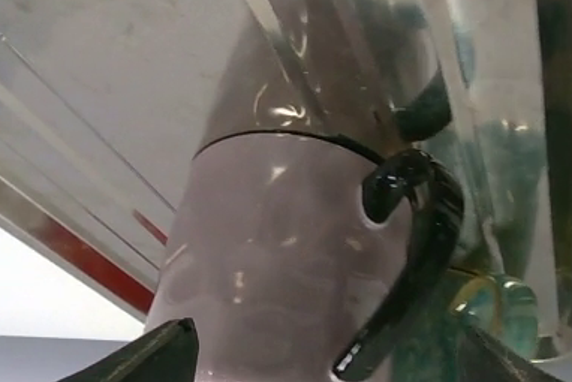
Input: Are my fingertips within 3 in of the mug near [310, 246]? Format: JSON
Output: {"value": true}
